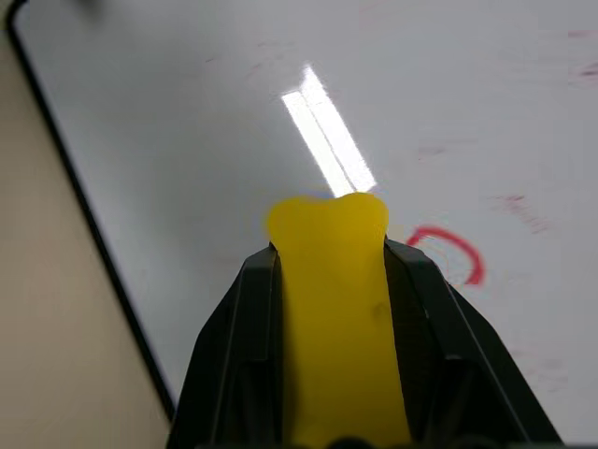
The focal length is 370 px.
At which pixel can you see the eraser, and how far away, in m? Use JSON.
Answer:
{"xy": [334, 317], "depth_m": 0.086}

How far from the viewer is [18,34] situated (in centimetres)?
14.4

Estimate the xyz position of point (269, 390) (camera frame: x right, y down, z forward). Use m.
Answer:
(-0.004, 0.028, 0.063)

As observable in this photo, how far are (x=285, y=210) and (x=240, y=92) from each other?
60 mm

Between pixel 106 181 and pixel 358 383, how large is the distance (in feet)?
0.35

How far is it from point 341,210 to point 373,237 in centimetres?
1.1

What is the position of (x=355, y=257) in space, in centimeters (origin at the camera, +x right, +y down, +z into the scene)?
(1.5, 0.8, 9.1)

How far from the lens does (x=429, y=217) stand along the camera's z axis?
11.8 cm

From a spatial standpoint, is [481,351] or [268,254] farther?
[268,254]

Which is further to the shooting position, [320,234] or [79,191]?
[79,191]

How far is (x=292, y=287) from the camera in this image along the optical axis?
0.09 metres

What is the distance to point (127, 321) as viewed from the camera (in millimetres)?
123

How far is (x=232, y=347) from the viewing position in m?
0.06

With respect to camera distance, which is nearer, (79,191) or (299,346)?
(299,346)

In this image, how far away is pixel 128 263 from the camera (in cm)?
12.3

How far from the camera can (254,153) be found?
0.13 metres

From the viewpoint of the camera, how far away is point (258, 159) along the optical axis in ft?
0.42
